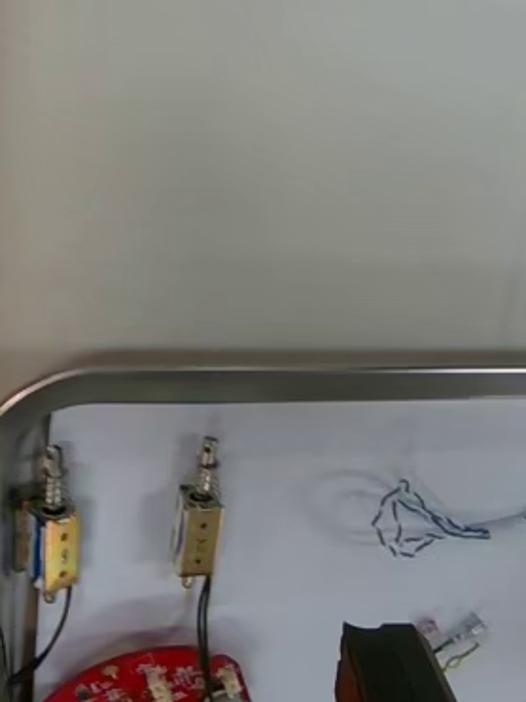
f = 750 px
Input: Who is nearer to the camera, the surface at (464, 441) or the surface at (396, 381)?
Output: surface at (396, 381)
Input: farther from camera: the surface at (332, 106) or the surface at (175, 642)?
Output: surface at (175, 642)
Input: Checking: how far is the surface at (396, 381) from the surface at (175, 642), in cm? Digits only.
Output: 14.1
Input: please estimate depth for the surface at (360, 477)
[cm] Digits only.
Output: 30.2
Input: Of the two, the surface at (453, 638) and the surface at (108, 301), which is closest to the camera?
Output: surface at (108, 301)
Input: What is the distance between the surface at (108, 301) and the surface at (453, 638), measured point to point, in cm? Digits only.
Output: 22.8
